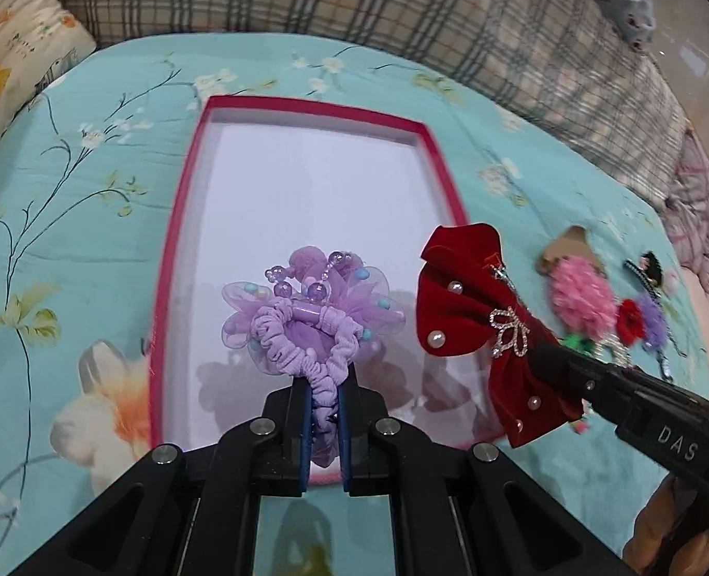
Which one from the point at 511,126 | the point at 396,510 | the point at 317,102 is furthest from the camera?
the point at 511,126

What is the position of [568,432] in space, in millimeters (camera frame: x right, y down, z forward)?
(192, 127, 213)

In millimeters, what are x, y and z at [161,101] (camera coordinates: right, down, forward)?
(-178, -177, 222)

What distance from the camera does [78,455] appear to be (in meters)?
0.105

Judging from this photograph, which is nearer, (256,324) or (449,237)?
(256,324)

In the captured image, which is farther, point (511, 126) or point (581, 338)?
point (511, 126)

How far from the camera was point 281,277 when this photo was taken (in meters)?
0.122

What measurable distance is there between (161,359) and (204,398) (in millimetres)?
32

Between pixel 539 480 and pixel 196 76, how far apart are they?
47.9cm

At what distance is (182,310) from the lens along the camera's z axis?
0.167 meters

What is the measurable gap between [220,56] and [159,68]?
7.0cm

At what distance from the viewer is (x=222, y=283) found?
0.606ft

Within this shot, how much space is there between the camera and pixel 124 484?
0.047m

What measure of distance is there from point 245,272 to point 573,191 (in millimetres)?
451

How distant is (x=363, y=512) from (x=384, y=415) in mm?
107

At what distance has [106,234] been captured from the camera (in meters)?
0.171

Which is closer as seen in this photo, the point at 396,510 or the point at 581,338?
the point at 396,510

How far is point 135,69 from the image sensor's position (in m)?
0.223

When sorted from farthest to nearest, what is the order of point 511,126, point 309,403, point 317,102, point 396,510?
point 511,126 > point 317,102 > point 309,403 > point 396,510

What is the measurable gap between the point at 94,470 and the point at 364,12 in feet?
1.632

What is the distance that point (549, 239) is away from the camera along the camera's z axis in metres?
0.327

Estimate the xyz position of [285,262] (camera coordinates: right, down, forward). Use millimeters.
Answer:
(-45, -17, 205)

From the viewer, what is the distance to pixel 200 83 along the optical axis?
0.791 feet
